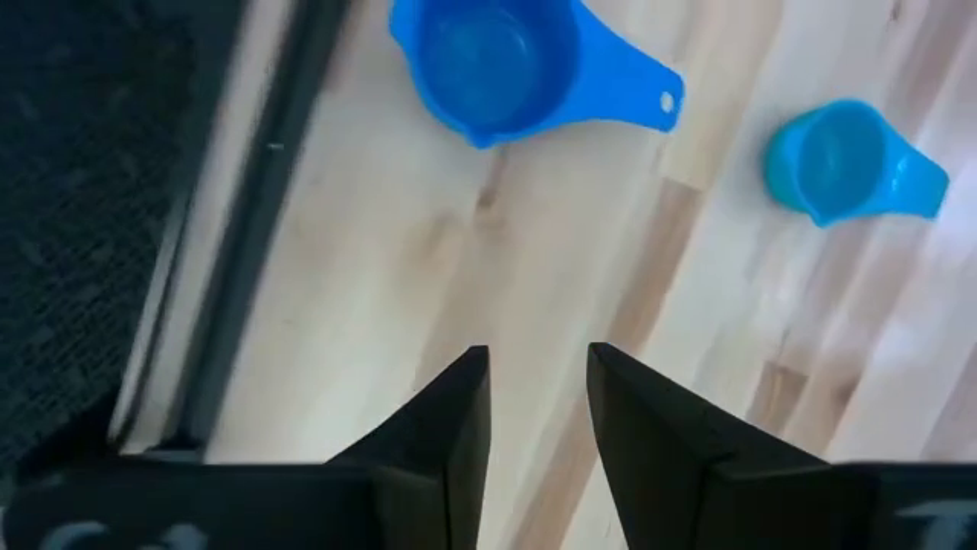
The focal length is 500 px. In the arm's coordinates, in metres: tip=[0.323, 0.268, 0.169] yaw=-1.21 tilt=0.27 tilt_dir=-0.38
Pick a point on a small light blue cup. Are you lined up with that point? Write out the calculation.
Small light blue cup: pixel (846, 170)
Where the gripper would land: (455, 269)
Gap right in the picture ≈ 0.233 m
Gap up in the picture ≈ 0.055 m
Picture right, in the arm's axes = (cos(yaw), sin(yaw)) = (cos(-1.21), sin(-1.21)) = (0.353, -0.936)
Picture up, in the arm's axes = (-sin(yaw), cos(yaw)) = (0.936, 0.353)
Move = gap right * picture right + gap up * picture up = 0.233 * (0.353, -0.936) + 0.055 * (0.936, 0.353) = (0.134, -0.199) m
Goal = tip + move = (0.323, 0.268) + (0.134, -0.199) = (0.457, 0.069) m
Length of the move = sqrt(0.134^2 + (-0.199)^2) = 0.240 m
Lined up (within 0.02 m)? 0.240 >= 0.02, so no
